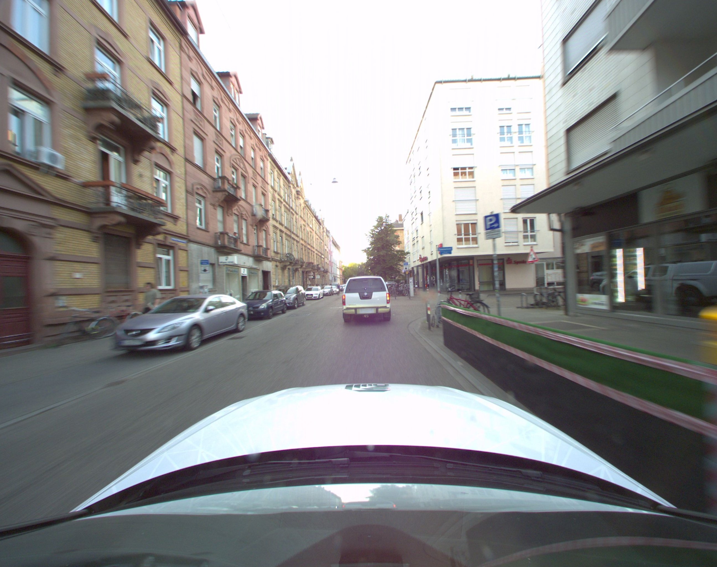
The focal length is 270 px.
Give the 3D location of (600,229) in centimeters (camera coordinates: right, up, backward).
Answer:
(693, 151, -784)

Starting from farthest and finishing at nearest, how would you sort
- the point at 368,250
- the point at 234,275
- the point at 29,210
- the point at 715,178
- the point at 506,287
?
the point at 368,250 → the point at 506,287 → the point at 234,275 → the point at 29,210 → the point at 715,178

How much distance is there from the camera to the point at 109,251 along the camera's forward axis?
10.1 m

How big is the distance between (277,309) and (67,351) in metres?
7.87

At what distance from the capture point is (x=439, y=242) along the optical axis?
23588mm

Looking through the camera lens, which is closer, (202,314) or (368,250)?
(202,314)

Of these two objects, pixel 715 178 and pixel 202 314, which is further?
pixel 202 314

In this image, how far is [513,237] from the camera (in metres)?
22.4

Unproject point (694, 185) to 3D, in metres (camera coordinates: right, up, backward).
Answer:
(6.91, 2.00, -5.61)

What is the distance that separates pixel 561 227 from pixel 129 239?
16.5m

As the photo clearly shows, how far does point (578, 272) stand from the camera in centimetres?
875

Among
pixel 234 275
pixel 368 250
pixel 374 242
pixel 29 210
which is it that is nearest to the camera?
pixel 29 210

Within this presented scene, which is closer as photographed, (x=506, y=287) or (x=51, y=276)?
(x=51, y=276)

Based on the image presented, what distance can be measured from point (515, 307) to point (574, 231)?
4934mm

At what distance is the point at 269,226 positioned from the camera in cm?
2762

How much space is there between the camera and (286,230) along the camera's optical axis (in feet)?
112

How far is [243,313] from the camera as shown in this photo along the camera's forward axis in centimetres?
1026

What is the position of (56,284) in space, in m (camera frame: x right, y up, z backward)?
(-9.39, -0.08, -8.20)

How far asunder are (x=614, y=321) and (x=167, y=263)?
1798cm

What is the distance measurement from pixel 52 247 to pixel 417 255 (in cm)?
3014

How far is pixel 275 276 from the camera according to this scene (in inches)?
1131

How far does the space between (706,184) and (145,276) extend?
57.3ft

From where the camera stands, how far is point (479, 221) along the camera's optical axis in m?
22.4
